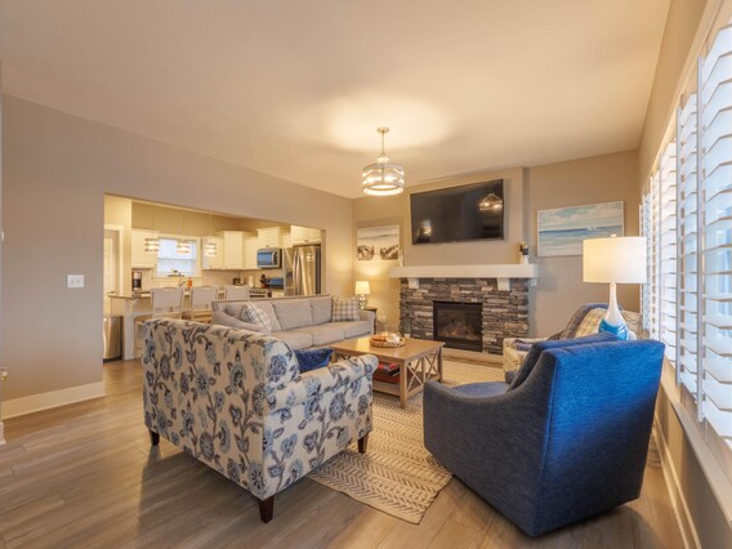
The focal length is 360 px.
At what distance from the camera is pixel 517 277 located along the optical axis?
5.08m

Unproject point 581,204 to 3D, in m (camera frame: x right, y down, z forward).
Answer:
(2.83, -0.92, 4.80)

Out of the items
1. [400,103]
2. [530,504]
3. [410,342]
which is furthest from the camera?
[410,342]

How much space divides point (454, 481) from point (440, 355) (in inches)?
70.7

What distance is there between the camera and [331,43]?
2.39 m

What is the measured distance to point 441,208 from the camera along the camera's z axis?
227 inches

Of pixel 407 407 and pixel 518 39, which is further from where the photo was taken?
pixel 407 407

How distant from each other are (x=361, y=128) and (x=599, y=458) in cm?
332

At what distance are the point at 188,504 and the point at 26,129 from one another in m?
3.49

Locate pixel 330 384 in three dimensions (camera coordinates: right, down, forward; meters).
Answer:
(-0.20, 0.63, 2.06)

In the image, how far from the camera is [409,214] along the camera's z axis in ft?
20.3

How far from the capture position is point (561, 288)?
498 centimetres

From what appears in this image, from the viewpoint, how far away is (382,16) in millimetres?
2142

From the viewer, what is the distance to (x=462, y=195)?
5.57 m

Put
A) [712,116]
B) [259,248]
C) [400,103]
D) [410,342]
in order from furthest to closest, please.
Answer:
[259,248], [410,342], [400,103], [712,116]

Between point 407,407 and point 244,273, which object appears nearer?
point 407,407

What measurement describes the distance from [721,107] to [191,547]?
270cm

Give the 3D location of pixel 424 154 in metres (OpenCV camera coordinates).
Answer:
(0.73, -1.51, 4.53)

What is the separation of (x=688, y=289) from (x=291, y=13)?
250 centimetres

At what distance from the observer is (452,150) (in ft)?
14.5

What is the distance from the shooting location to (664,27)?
2301 mm

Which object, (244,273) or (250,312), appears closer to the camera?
(250,312)

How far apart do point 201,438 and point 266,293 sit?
5944mm
